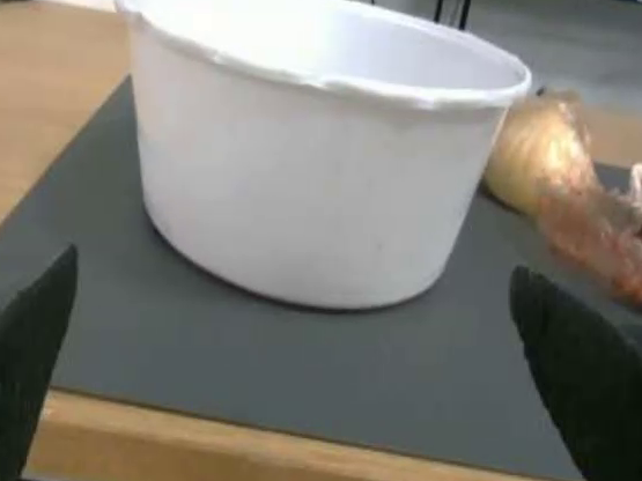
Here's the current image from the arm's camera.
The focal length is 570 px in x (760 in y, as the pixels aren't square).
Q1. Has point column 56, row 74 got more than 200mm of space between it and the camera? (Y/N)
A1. Y.

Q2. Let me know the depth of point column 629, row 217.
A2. 420mm.

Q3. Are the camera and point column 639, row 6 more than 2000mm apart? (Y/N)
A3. Y.

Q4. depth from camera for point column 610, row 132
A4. 747mm.

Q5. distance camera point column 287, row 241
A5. 269mm.

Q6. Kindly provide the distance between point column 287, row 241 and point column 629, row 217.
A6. 275mm.

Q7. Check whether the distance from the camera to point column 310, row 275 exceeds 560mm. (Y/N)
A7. N.

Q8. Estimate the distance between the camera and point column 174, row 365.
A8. 240mm.

